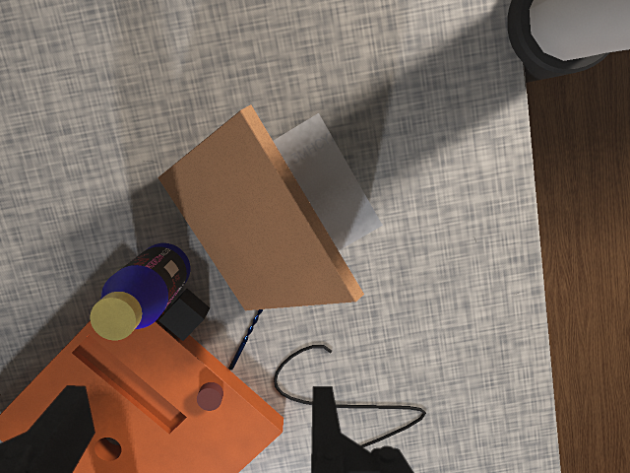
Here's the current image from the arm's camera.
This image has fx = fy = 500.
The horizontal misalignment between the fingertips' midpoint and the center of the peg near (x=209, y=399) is 15 cm.
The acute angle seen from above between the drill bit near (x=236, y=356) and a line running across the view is 63 deg.
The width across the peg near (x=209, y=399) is 2 cm.
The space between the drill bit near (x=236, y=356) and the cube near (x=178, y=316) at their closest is 4 cm.
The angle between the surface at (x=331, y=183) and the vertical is 90 deg.
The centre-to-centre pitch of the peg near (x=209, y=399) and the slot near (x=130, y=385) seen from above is 7 cm.
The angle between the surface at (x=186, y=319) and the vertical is 90 deg.
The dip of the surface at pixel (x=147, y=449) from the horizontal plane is 0 deg.
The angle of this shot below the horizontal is 78 deg.
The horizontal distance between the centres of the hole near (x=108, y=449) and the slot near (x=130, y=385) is 7 cm.
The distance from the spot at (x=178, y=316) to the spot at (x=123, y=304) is 11 cm.
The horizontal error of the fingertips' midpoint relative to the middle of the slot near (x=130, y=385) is 18 cm.
